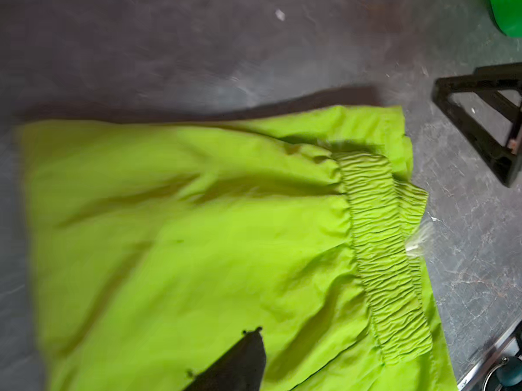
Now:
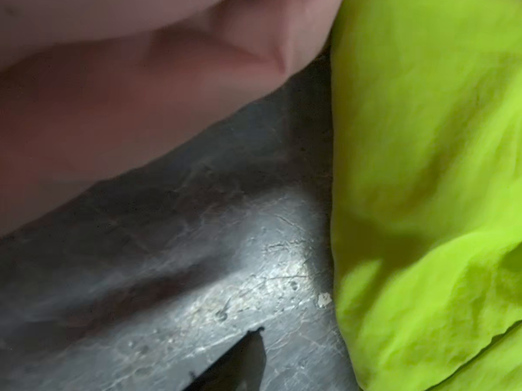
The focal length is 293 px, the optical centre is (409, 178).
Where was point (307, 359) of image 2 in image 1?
out of view
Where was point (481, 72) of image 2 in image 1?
[193, 222]
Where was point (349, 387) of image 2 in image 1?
out of view
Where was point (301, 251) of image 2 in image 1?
hidden
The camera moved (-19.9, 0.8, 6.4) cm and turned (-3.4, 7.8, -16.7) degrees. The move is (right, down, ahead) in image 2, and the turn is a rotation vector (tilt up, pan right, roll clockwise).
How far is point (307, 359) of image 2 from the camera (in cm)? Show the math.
Same point in image 1: out of view, so can't triangulate
Depth: about 14.4 cm
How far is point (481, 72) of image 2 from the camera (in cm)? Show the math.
Same point in image 1: (193, 222)
Lens distortion: small, but non-square pixels can throw off triangulation
Depth: about 11.2 cm
